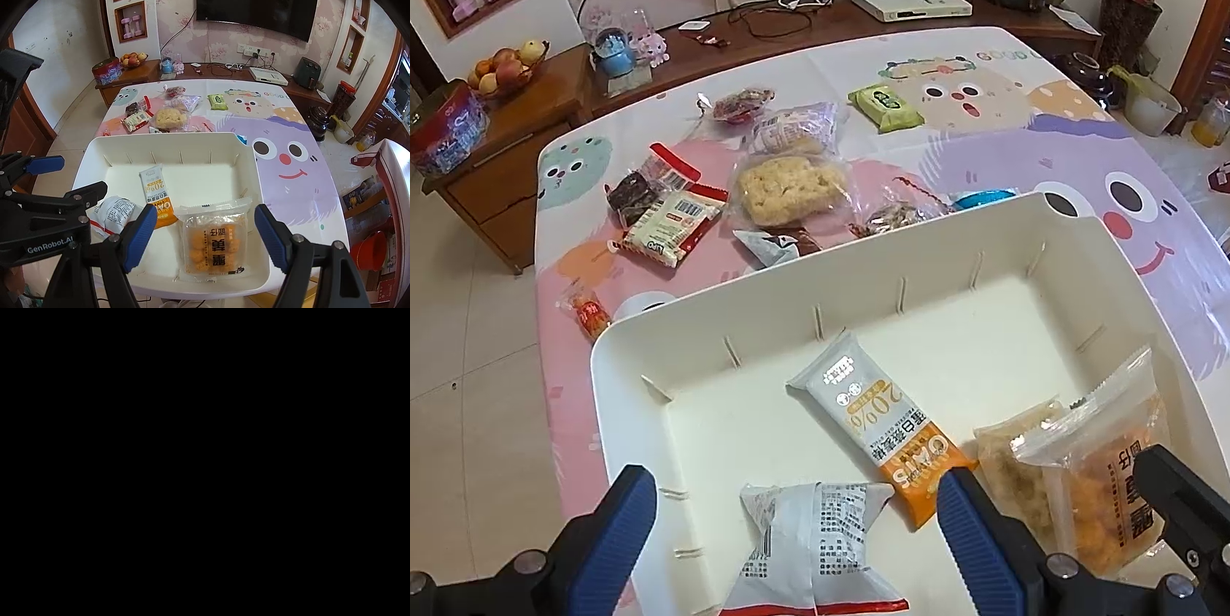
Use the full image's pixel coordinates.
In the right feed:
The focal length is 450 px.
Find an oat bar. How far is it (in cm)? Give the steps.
Location: (878, 428)
Endpoints: (860, 449), (912, 401)
Apparent size = sqrt((912 - 860)**2 + (449 - 401)**2) = 71 px
Real size ~ 4.2 cm
Distance from the camera = focal length * real size / apparent size = 450 * 4.2 / 71 = 26.6 cm
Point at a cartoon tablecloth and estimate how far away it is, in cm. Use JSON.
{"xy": [1049, 147], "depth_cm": 36.6}
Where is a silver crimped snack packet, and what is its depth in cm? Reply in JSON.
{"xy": [813, 567], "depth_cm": 19.1}
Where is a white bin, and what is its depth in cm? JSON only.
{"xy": [1079, 227], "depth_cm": 24.1}
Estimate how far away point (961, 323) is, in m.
0.30
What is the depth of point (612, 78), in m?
1.03
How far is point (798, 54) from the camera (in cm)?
46.6
